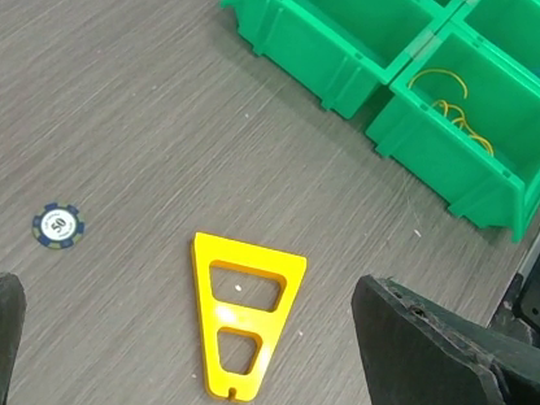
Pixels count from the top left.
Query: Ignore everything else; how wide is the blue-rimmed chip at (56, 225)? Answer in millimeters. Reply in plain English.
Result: To grasp the blue-rimmed chip at (56, 225), the gripper must open about 39 mm.
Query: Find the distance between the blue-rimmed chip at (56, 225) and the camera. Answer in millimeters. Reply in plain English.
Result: Seen from the camera, the blue-rimmed chip at (56, 225) lies at a depth of 450 mm.
